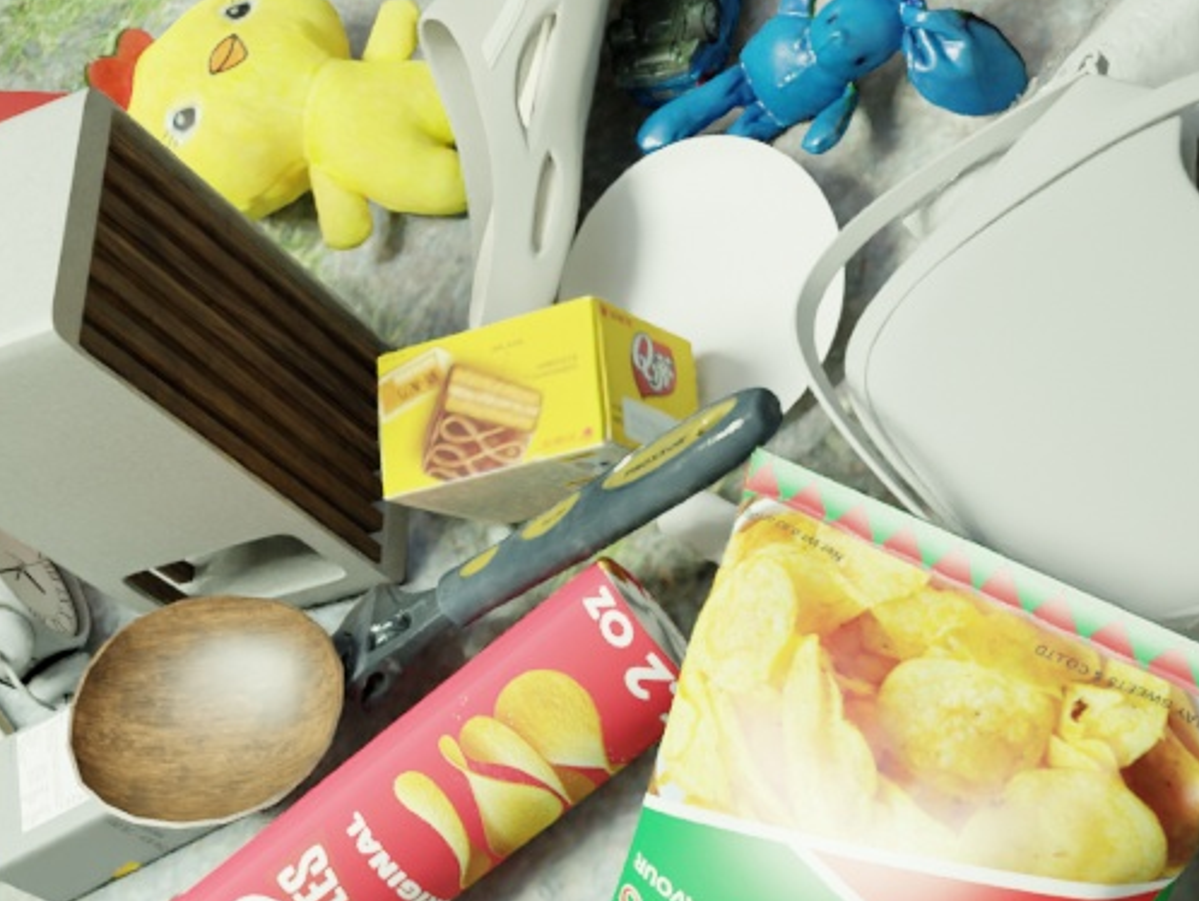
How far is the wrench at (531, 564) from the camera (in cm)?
84.8
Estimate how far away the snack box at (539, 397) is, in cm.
88.2
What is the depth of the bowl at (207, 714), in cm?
87.9
